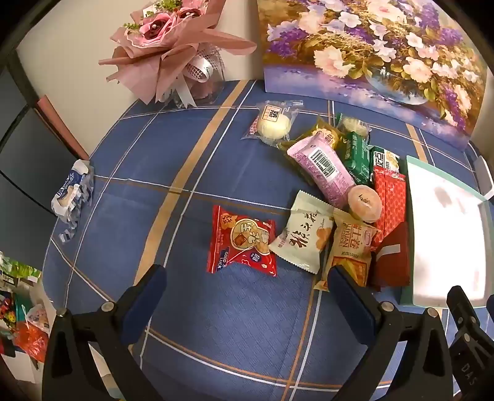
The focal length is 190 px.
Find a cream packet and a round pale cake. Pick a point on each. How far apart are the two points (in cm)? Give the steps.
Cream packet: at (304, 237), depth ~ 20.4 cm
Round pale cake: at (365, 203), depth ~ 19.3 cm
Difference in the image plane ~ 8.5 cm
Depth difference = 20.4 - 19.3 = 1.1 cm
Straight-line distance = sqrt(difference in the image plane**2 + depth difference**2) = sqrt(8.5**2 + 1.1**2) = 8.6 cm
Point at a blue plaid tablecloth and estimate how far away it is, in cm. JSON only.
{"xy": [191, 307], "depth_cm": 20.3}
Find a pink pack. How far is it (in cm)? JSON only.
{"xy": [321, 168], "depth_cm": 20.4}
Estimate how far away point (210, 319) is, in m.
0.19
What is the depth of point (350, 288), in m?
0.08
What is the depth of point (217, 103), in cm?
39.4
